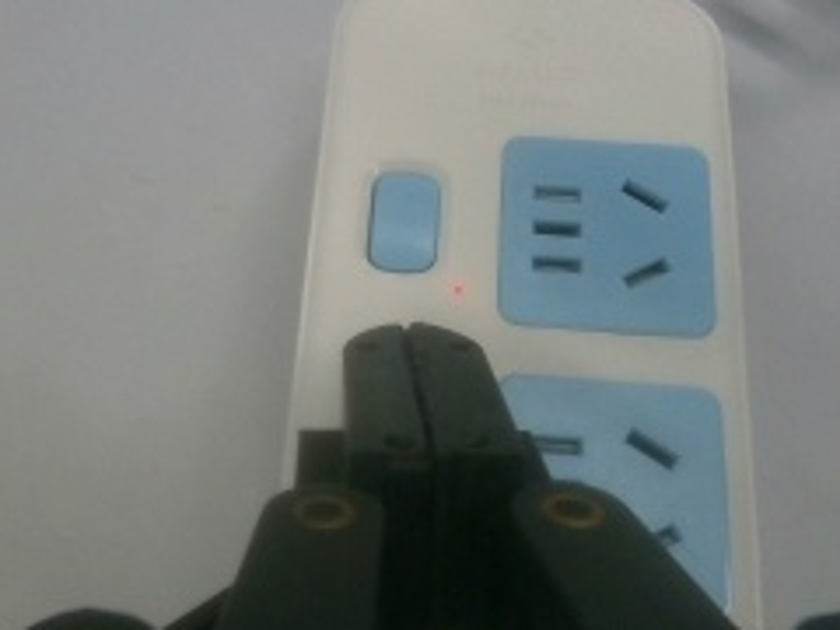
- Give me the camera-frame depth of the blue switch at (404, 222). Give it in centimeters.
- Approximately 12.7 centimeters.
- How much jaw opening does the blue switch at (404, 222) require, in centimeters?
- Approximately 1.2 centimeters.
